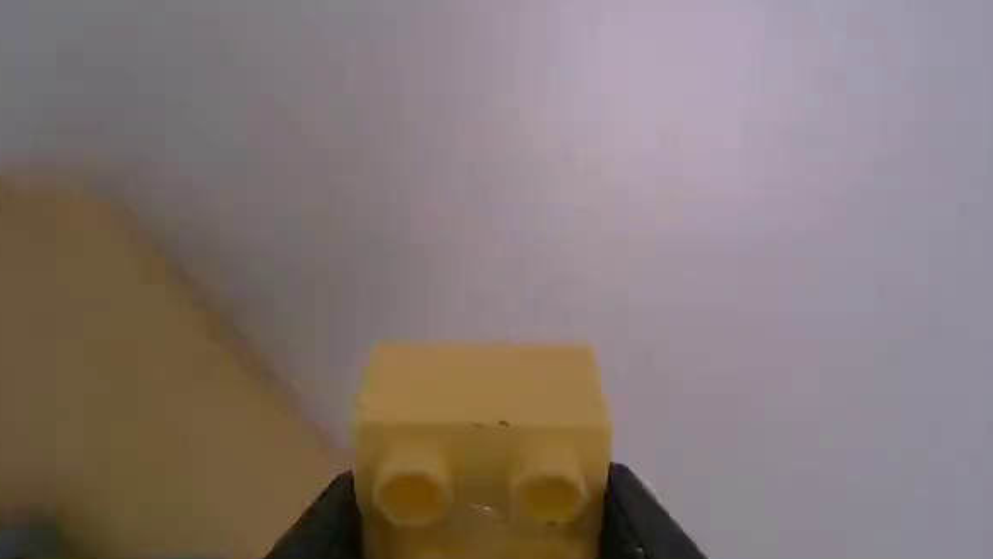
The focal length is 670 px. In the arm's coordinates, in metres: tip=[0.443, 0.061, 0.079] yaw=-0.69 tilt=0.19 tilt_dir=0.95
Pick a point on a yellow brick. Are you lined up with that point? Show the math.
Yellow brick: pixel (482, 401)
Where the gripper would land: (483, 505)
Gap right in the image ≈ 0.001 m
Gap up in the image ≈ 0.019 m
Image right, in the arm's axes = (cos(yaw), sin(yaw)) = (cos(-0.69), sin(-0.69)) = (0.771, -0.637)
Image up, in the arm's axes = (-sin(yaw), cos(yaw)) = (0.637, 0.771)
Move = gap right × image right + gap up × image up = 0.001 × (0.771, -0.637) + 0.019 × (0.637, 0.771) = (0.013, 0.014) m
New position = tip + move = (0.443, 0.061) + (0.013, 0.014) = (0.456, 0.075) m
Distance to move = √(0.013² + 0.014²) = 0.019 m
Lined up (within 0.02 m)? 0.019 < 0.02, so yes
